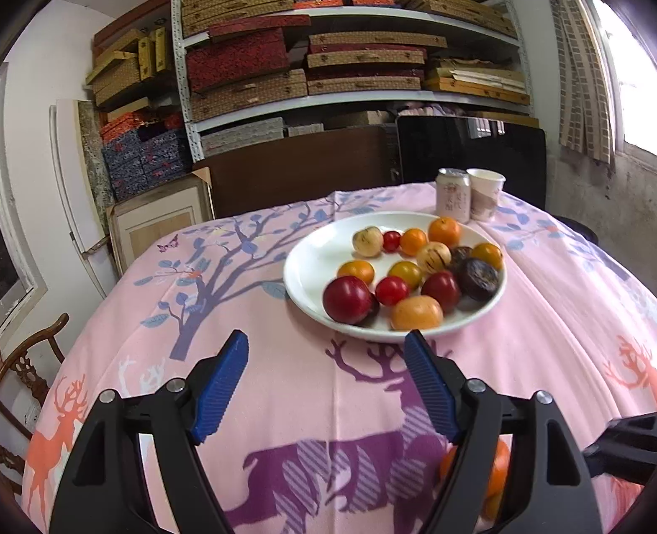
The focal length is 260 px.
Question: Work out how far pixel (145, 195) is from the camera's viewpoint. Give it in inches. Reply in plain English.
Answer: Roughly 39.8 inches from the viewpoint.

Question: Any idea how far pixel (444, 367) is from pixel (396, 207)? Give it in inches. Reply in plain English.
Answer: I get 17.8 inches.

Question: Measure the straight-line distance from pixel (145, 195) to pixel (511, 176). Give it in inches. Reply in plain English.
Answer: It's about 74.4 inches.

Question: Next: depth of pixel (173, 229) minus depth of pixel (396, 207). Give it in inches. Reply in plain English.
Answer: About 21.7 inches further away.

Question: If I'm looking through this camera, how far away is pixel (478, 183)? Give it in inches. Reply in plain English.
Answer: Roughly 14.6 inches from the viewpoint.

